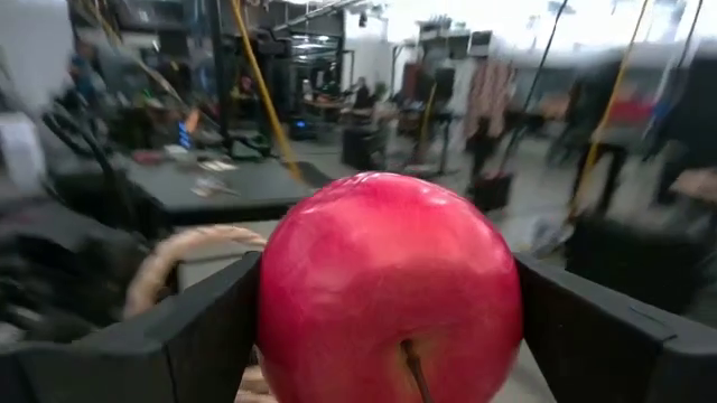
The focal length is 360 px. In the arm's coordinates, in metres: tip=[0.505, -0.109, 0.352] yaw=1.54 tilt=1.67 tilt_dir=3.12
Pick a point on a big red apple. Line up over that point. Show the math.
Big red apple: at (390, 284)
Where the gripper would land: (390, 264)
Error right in the picture ≈ -0.003 m
Error up in the picture ≈ -0.029 m
Picture right, in the arm's axes = (cos(yaw), sin(yaw)) = (cos(1.54), sin(1.54)) = (0.031, 1.000)
Picture up, in the arm's axes = (-sin(yaw), cos(yaw)) = (-1.000, 0.031)
Move = error right * picture right + error up * picture up = -0.003 * (0.031, 1.000) + (-0.029) * (-1.000, 0.031) = (0.029, -0.004) m
New position = tip + move = (0.505, -0.109) + (0.029, -0.004) = (0.534, -0.113) m
Distance to move = sqrt(0.029^2 + (-0.004)^2) = 0.029 m
Lined up before the move (within 0.02 m)? 0.029 >= 0.02, so no
